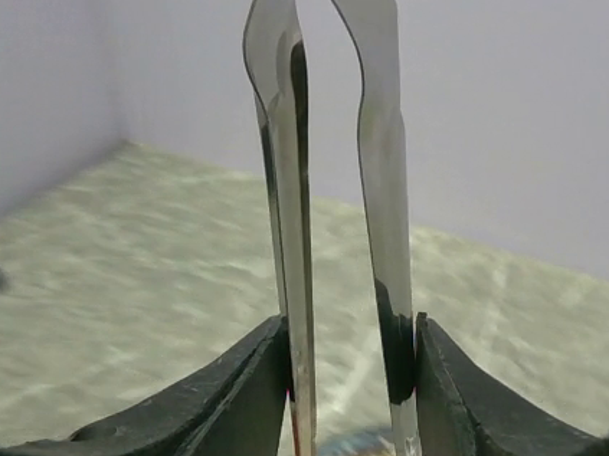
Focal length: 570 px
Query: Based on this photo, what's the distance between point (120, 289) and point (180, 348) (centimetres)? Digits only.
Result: 11.1
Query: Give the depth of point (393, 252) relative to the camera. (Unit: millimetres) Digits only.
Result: 112
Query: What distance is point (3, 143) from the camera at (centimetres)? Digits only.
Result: 70.8
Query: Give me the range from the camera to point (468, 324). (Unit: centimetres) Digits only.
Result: 51.2
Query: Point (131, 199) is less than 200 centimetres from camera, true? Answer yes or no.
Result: Yes.
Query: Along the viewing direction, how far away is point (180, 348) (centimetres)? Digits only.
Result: 50.9
